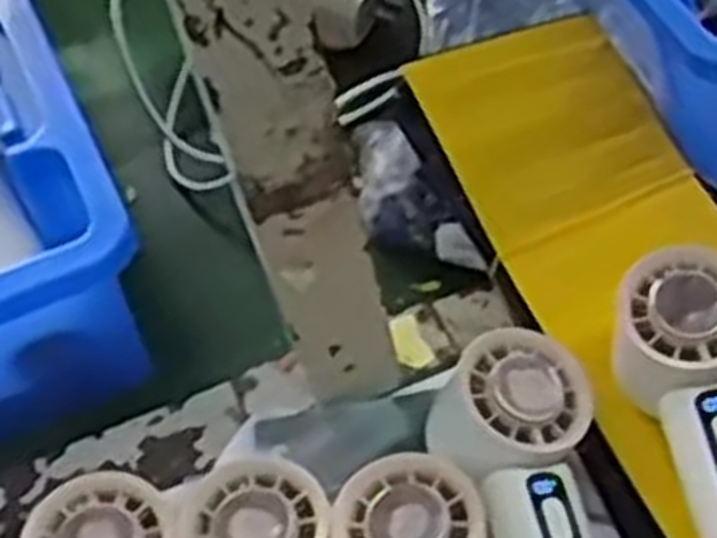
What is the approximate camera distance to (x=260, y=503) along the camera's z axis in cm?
48.7

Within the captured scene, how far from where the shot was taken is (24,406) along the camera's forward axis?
1.881 ft

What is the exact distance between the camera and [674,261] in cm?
49.5

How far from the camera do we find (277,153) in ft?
1.464

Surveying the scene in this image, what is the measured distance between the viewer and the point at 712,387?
1.558ft

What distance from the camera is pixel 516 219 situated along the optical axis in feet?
1.932

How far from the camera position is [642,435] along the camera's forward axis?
19.86 inches

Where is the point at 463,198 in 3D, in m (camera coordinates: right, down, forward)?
(0.050, -0.033, 0.599)

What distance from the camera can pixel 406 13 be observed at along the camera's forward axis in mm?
742

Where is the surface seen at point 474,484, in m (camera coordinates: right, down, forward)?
(0.045, 0.084, 0.484)

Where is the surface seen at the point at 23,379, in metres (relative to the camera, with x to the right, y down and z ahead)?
(-0.143, 0.049, 0.571)

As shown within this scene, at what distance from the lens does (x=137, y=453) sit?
22.60 inches

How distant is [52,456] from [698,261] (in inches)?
11.67

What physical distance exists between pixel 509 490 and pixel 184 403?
0.176 meters
